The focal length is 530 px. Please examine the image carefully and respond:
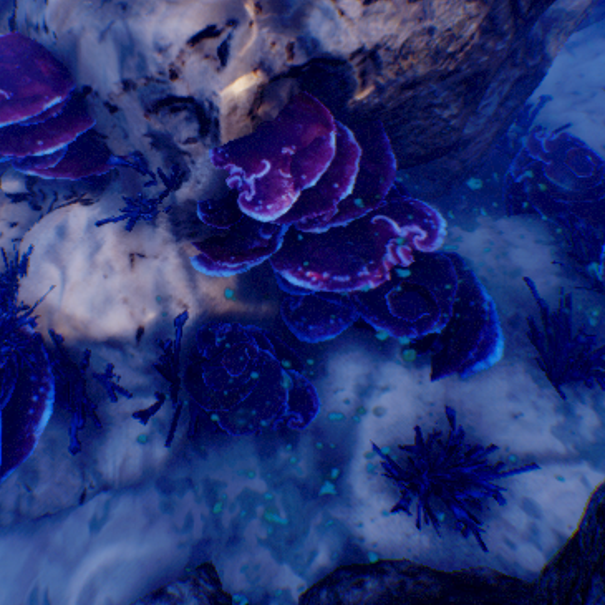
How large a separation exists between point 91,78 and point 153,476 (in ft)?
8.31

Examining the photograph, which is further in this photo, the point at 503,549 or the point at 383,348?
the point at 383,348

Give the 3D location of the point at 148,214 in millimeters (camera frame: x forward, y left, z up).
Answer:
(3311, 1012, 577)

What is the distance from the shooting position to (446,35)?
2991 millimetres

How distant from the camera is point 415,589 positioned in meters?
2.75

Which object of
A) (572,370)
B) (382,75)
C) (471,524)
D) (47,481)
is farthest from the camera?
(47,481)

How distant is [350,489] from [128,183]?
2.36 meters

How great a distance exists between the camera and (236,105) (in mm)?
2945

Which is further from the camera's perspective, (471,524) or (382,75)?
(382,75)

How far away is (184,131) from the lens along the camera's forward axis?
314 centimetres

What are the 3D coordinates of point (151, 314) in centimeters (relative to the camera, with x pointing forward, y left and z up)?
(345, 101, -7)

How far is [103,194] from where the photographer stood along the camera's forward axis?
3625 mm

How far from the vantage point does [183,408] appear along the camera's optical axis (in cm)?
351

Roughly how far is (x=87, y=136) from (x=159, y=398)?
189 centimetres

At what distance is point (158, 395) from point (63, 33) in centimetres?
235

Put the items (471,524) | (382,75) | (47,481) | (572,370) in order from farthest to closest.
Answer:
(47,481) → (572,370) → (382,75) → (471,524)

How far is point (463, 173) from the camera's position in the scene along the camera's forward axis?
15.7 feet

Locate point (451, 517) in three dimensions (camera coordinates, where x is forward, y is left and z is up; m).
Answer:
(3.17, -0.75, -1.10)

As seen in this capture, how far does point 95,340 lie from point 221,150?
1.48m

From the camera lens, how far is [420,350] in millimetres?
3723

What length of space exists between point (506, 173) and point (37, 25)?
3.90 meters

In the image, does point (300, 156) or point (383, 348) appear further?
point (383, 348)

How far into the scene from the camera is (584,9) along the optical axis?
13.7 ft
